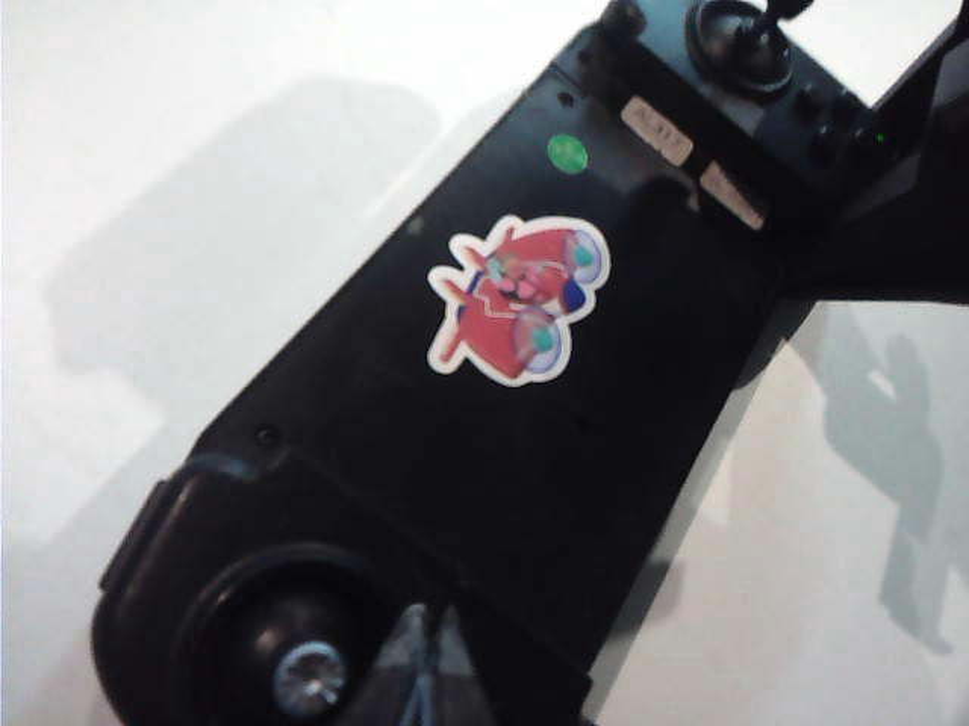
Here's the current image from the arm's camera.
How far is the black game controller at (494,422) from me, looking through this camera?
0.134 m

